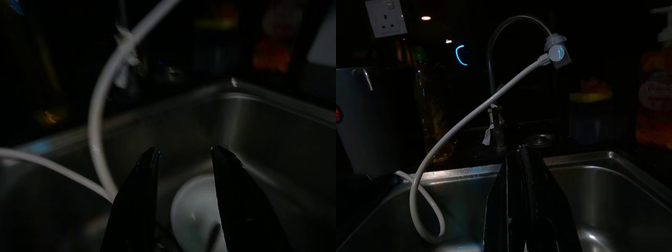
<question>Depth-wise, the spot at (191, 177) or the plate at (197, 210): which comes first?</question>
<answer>plate at (197, 210)</answer>
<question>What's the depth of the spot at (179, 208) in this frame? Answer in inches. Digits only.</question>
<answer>16.8</answer>
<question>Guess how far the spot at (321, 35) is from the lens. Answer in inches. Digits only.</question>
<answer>22.3</answer>
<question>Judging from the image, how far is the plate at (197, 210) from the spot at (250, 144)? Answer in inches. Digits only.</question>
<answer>8.0</answer>
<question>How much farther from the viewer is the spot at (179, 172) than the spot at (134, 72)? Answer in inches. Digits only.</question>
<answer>4.7</answer>
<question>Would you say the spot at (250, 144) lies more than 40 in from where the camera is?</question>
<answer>no</answer>
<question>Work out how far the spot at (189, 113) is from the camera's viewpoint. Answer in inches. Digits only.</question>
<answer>17.6</answer>
